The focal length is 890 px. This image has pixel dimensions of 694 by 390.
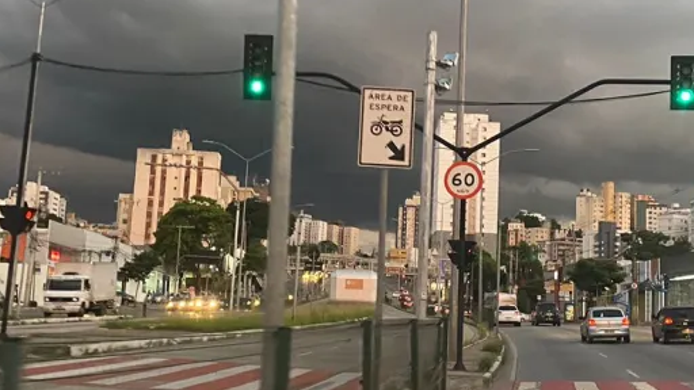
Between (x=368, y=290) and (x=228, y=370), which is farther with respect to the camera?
(x=368, y=290)

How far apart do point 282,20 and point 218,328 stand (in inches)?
1126

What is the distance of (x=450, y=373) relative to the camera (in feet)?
66.5

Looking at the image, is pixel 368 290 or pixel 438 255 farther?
pixel 368 290

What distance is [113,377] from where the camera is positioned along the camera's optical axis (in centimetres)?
492

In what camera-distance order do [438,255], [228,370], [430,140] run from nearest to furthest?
1. [228,370]
2. [430,140]
3. [438,255]

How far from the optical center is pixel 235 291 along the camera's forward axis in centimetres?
7461

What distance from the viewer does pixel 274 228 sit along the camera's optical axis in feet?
24.4

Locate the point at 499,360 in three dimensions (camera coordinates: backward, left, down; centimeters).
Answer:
(-2502, -431, 469)

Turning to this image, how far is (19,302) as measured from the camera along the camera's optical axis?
2006 inches

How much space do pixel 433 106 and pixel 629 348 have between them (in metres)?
17.1

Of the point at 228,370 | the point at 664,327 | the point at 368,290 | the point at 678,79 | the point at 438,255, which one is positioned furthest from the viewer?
the point at 368,290

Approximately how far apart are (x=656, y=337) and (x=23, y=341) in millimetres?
38948

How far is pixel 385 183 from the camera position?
21.6m

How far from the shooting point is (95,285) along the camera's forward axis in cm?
5677

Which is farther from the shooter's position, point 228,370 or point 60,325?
point 60,325

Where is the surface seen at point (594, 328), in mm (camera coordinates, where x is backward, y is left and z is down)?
(-37743, -10594, 5721)

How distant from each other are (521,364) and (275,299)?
63.2 feet

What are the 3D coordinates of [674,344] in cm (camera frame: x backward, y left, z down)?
(-3651, -1361, 623)

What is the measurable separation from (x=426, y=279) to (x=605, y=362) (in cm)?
696

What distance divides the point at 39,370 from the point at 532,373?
19.4 meters

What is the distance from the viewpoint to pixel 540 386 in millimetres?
18699

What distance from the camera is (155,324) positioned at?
35.5m
